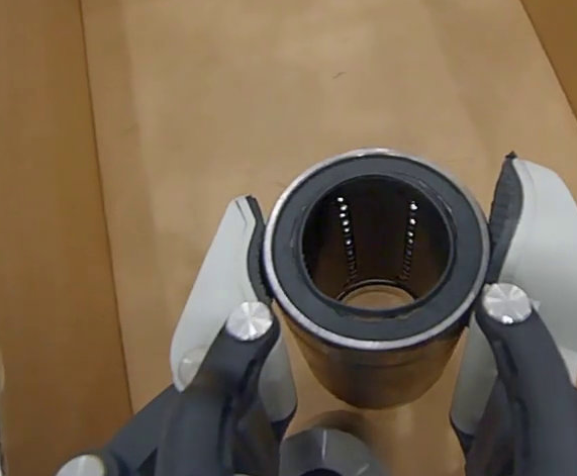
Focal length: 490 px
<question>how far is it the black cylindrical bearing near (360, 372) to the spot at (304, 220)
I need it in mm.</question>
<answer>36 mm</answer>
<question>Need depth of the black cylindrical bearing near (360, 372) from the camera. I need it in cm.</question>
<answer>10.8 cm</answer>
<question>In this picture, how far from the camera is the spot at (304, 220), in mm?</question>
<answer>110 mm</answer>
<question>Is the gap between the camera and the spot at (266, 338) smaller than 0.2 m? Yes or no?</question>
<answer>yes</answer>
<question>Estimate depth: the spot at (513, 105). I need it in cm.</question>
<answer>18.5 cm</answer>
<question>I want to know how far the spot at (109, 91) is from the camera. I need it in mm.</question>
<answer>223 mm</answer>
